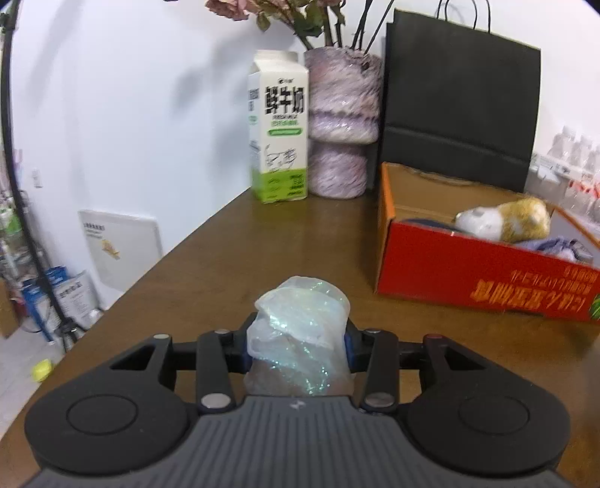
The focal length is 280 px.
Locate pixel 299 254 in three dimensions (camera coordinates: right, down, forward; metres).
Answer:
(0.001, 0.004, 0.290)

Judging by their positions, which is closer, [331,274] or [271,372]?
[271,372]

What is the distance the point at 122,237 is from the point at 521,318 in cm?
96.7

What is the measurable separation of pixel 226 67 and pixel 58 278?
1.164 m

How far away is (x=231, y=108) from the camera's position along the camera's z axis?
1.690 ft

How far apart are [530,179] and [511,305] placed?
0.290 m

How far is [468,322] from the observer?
20.1cm

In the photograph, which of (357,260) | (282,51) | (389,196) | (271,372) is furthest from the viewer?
(282,51)

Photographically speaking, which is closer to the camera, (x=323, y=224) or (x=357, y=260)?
(x=357, y=260)

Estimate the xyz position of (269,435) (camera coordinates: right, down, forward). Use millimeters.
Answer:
(-6, 38, 48)

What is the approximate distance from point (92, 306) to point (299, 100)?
1194mm

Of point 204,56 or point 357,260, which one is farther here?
point 204,56

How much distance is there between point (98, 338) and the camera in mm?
170

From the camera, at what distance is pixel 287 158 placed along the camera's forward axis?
38.8cm

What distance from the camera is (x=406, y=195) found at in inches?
15.53

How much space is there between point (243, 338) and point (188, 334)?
103 mm

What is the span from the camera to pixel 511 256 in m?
0.177

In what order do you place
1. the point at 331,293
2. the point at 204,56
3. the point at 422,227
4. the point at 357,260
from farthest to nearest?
1. the point at 204,56
2. the point at 357,260
3. the point at 422,227
4. the point at 331,293

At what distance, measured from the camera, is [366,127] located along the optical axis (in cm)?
37.5

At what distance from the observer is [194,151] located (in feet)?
1.909

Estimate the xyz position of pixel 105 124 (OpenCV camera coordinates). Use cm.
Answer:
(-55.2, -35.9, 59.9)

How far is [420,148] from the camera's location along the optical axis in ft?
1.201

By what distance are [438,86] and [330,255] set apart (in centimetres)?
29.7
